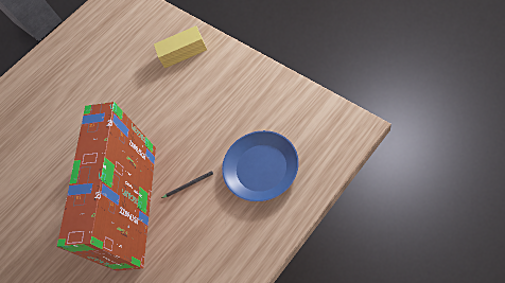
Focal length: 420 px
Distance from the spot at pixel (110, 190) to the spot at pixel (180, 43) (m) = 0.41
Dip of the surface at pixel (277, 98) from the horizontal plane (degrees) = 0
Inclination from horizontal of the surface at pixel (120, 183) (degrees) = 90
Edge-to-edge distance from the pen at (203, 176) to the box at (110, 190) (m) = 0.02
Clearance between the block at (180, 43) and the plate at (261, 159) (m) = 0.27
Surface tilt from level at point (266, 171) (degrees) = 0
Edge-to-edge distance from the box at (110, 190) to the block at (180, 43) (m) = 0.21
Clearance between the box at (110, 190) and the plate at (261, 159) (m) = 0.15
